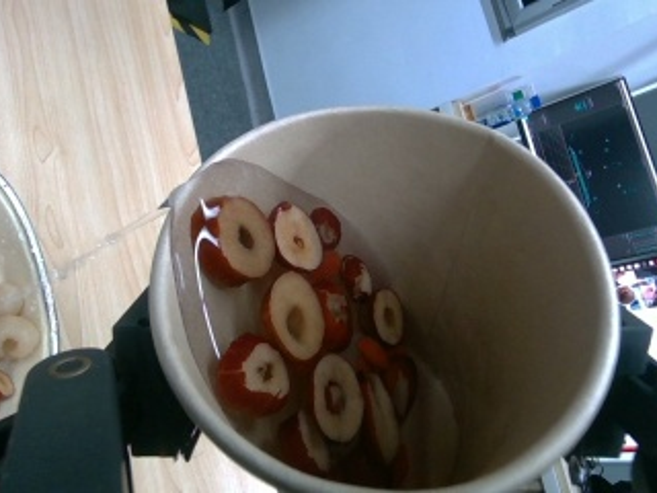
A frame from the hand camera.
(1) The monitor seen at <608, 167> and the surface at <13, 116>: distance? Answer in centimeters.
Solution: About 169.2 cm apart.
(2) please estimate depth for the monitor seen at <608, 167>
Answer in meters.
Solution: It's roughly 1.525 m from the lens.
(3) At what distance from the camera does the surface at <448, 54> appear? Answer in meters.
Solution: Roughly 1.365 m.
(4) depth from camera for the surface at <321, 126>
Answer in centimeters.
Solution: The surface at <321, 126> sits about 9.5 cm away.
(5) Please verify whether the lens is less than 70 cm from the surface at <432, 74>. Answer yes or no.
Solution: no
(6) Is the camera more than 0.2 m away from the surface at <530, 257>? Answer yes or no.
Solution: no
